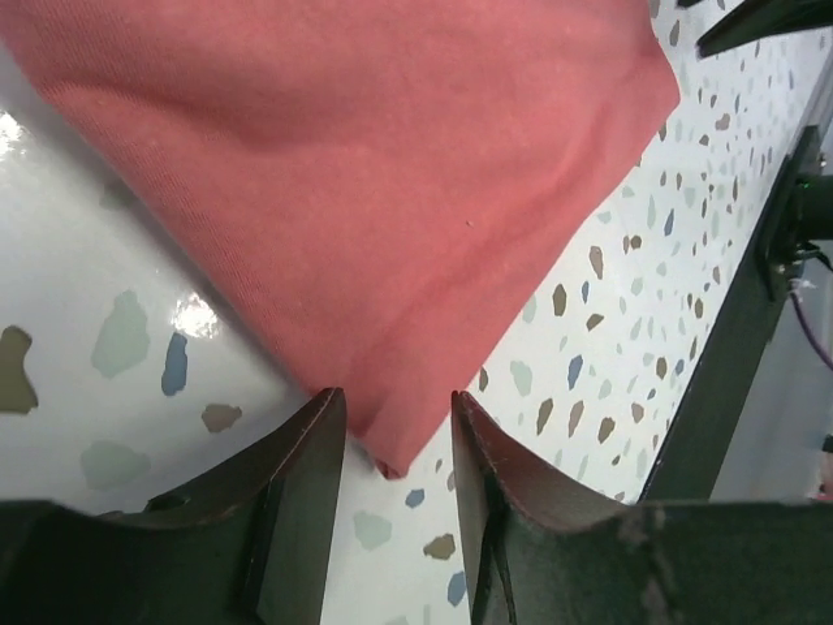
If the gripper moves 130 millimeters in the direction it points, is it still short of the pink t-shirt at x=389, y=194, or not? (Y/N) N
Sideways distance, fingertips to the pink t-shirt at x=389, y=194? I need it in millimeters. Maybe 3 millimeters left.
